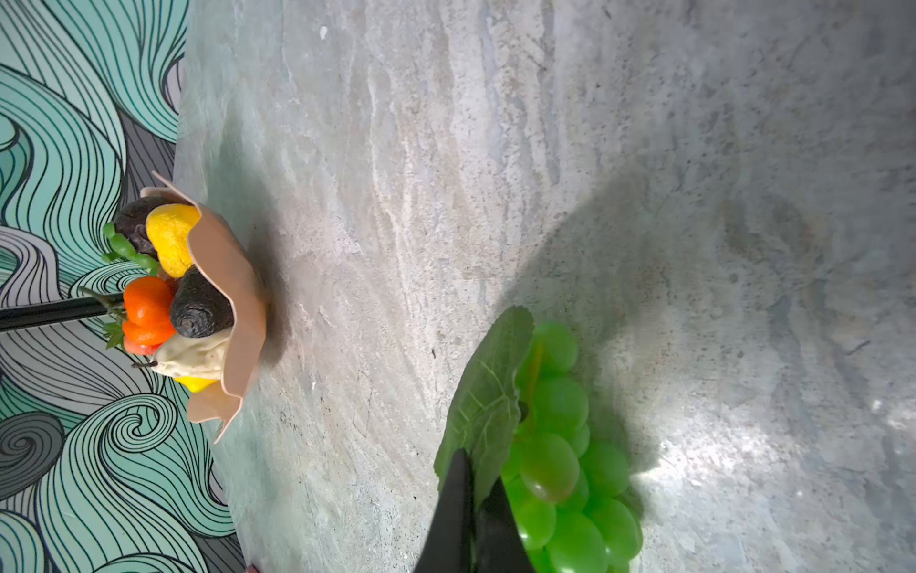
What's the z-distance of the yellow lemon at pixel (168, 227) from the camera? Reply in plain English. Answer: Its depth is about 274 mm.
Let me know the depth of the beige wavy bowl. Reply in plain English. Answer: I'd say 265 mm.
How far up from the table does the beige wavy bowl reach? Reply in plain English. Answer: Its top is 64 mm up.
